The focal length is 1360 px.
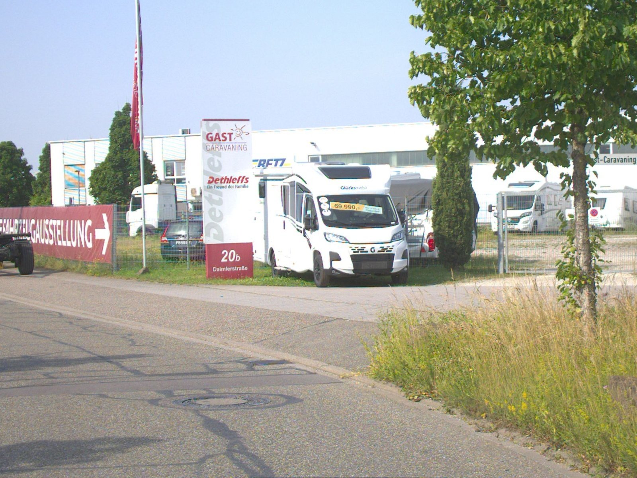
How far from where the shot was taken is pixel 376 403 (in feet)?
38.7

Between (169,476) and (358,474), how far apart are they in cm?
117

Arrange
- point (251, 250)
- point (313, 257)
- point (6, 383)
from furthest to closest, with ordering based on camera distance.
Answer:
1. point (251, 250)
2. point (313, 257)
3. point (6, 383)

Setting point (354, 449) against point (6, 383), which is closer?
point (354, 449)

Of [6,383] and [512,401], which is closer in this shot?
[512,401]

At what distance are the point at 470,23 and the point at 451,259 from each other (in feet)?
81.0

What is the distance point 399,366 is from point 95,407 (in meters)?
2.98

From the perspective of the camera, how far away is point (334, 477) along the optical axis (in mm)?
8375

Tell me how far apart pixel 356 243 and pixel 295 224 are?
11.7 ft

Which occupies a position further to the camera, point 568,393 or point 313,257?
point 313,257

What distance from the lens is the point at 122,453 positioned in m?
9.26

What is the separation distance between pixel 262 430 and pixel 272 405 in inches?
65.3

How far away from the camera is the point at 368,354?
15.9 meters

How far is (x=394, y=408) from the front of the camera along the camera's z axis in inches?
452

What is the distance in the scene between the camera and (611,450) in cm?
810

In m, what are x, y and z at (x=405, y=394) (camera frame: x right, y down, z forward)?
(0.79, 1.40, 12.37)

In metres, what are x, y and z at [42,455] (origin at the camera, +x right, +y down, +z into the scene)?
(-1.86, 1.45, 9.23)

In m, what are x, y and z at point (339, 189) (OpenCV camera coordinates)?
(0.47, -1.12, 30.81)

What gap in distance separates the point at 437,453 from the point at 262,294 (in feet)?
62.7

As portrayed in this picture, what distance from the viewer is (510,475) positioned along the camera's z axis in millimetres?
8421

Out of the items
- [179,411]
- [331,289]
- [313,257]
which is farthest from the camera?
[313,257]

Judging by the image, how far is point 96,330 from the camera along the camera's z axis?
71.0 feet

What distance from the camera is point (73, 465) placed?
8.84 meters
